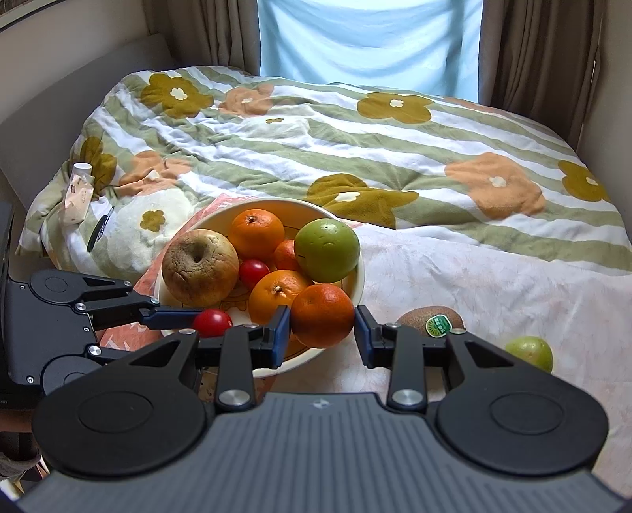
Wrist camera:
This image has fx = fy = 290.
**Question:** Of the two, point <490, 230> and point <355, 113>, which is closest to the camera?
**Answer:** Point <490, 230>

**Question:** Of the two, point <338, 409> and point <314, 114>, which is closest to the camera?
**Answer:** Point <338, 409>

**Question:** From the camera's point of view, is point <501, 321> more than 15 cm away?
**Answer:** Yes

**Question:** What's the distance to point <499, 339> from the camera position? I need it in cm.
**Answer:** 22.6 cm

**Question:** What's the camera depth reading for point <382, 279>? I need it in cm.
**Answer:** 28.3 cm

